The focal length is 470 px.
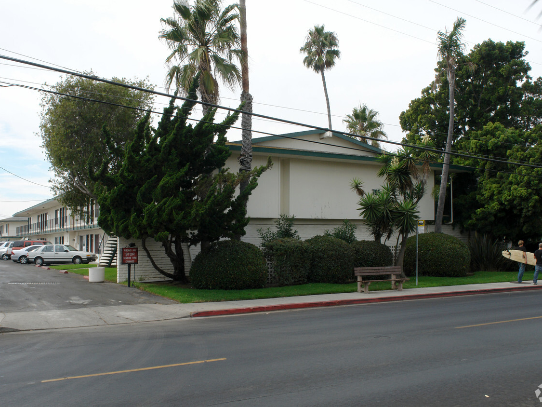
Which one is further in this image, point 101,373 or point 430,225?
point 430,225

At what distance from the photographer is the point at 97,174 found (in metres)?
16.2

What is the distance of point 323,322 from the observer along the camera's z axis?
1117 centimetres

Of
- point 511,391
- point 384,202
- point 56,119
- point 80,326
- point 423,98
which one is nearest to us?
point 511,391

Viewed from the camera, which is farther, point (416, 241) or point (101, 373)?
point (416, 241)

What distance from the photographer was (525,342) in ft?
28.0

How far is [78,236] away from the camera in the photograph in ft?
152

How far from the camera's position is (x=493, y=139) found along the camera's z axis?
27.7 meters

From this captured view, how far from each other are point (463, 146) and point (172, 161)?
2307 cm

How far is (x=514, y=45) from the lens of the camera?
1464 inches

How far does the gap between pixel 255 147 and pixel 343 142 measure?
20.3ft

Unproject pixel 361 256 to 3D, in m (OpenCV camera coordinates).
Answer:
(3.89, 2.30, 20.25)

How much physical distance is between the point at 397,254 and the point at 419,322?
41.3 feet

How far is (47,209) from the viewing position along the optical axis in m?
56.2

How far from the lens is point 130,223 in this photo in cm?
1552

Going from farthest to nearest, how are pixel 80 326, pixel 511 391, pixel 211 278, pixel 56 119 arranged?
pixel 56 119
pixel 211 278
pixel 80 326
pixel 511 391

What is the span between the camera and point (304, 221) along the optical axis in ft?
76.8

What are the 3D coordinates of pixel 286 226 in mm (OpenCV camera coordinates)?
(704, 1041, 20817)

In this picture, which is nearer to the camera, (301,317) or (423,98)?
(301,317)

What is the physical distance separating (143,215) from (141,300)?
2.82 meters

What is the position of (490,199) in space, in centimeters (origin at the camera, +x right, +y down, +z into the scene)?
(1254, -21, 2700)

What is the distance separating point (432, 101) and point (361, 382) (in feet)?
116

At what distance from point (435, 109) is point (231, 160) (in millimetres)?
22962
